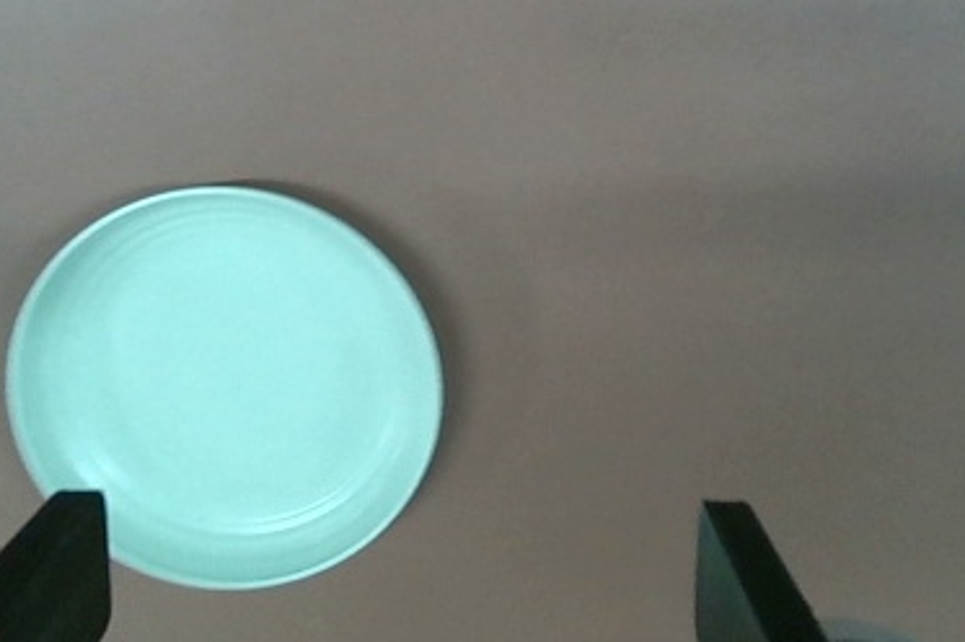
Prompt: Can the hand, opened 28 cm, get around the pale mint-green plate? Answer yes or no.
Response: yes

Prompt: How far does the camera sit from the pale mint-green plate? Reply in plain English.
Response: About 48.4 cm.

